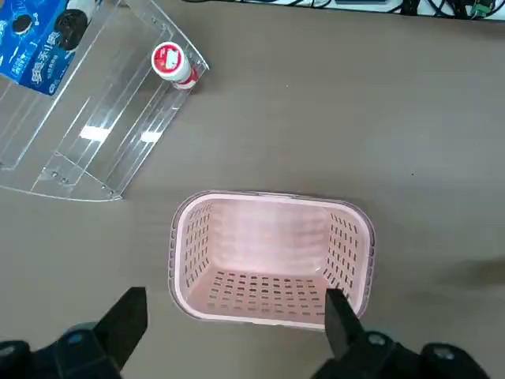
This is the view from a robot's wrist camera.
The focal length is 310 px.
Give your best guess for how wide the pink basket is. Roughly is fine. Measured across, the pink basket comes to 200mm.
Length of the pink basket? Roughly is fine. The actual length of the pink basket is close to 298mm.
